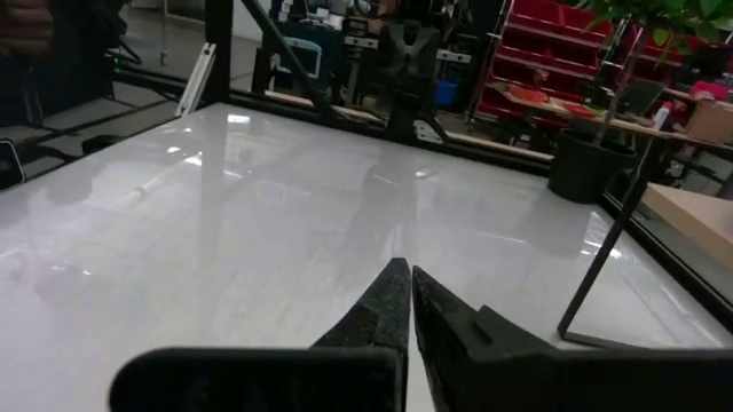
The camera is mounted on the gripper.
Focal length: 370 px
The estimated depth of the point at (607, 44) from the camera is 3.128 meters.
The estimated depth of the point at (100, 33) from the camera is 0.668 meters.
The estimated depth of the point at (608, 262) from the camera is 0.458 meters.
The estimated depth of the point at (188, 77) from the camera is 0.756 meters.
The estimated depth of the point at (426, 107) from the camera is 0.690 meters.
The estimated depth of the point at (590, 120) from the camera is 2.654 meters.
